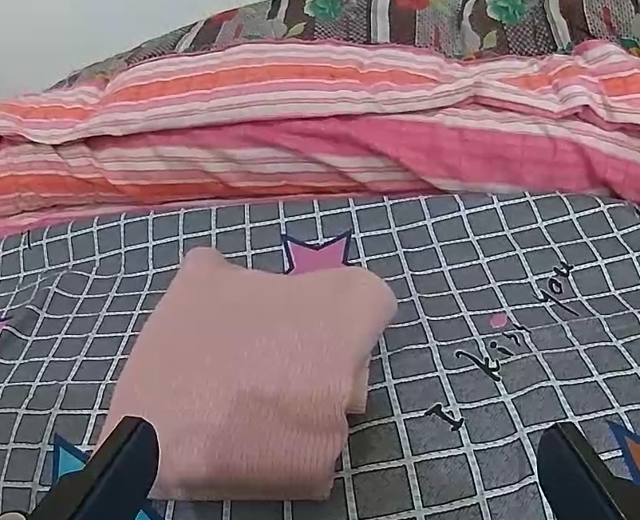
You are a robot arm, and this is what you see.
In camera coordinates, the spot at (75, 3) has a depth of 83.6 cm.
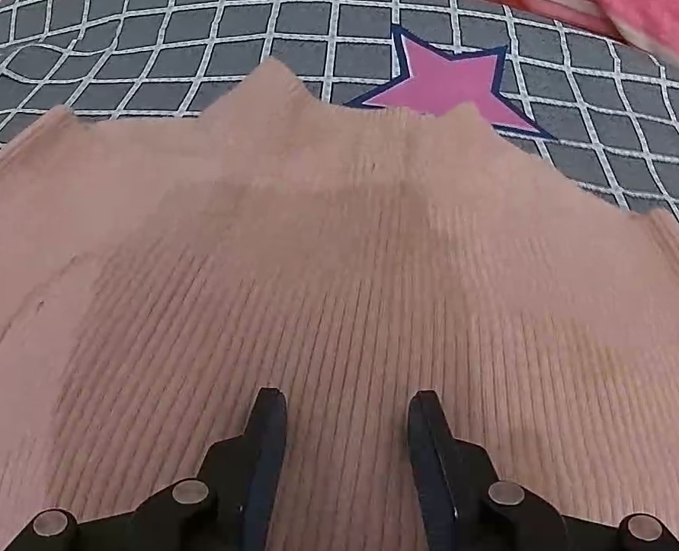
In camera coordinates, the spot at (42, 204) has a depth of 17.0 cm.
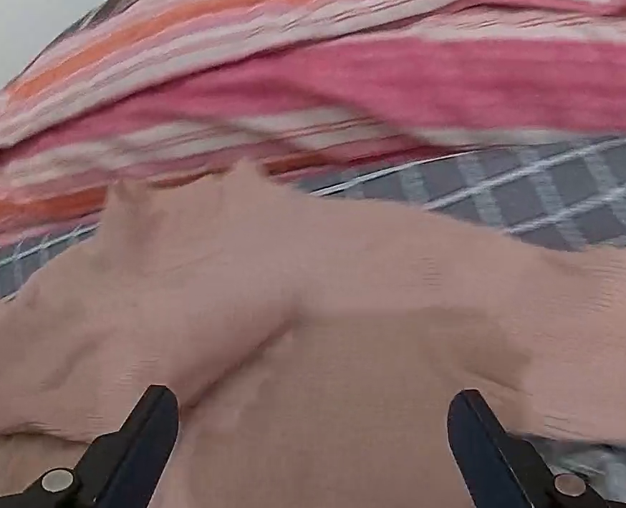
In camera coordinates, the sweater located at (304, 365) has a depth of 20.8 cm.
